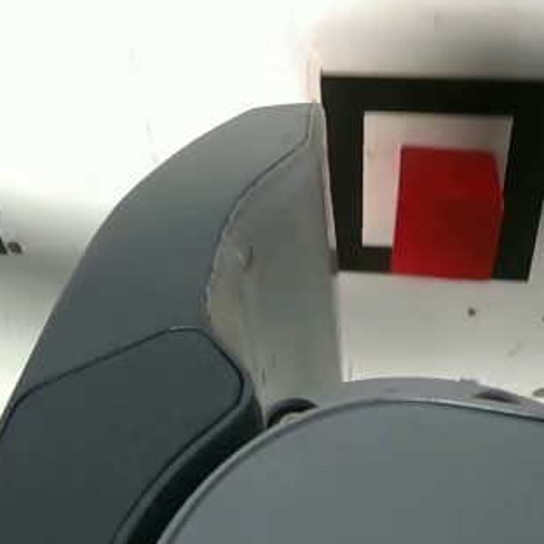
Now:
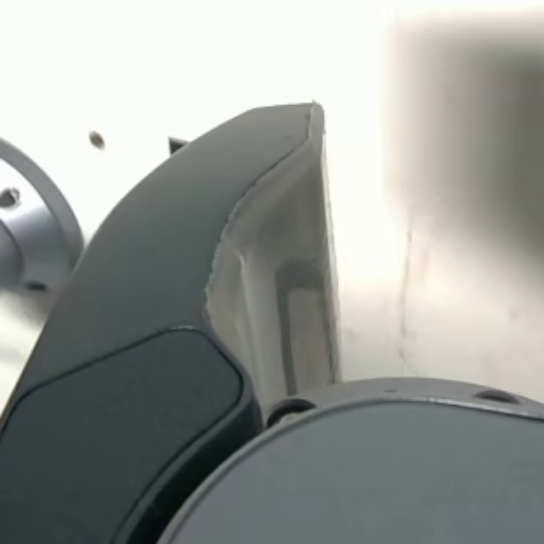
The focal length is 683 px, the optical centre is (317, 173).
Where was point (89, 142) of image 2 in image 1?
out of view
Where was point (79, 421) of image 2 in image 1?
on the gripper
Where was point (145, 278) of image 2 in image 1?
on the gripper
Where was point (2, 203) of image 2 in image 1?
out of view
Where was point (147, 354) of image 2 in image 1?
on the gripper
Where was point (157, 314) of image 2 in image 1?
on the gripper
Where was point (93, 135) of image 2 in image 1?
out of view
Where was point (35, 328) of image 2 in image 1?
out of view
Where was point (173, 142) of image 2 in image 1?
out of view
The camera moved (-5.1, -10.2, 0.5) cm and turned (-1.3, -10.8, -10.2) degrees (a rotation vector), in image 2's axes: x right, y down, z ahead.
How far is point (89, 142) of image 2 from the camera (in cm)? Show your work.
Match in image 1: out of view, so can't triangulate
Depth ≈ 32.1 cm
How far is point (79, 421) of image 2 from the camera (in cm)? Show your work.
Match in image 1: it moves with the camera, so can't triangulate
Depth ≈ 6.7 cm
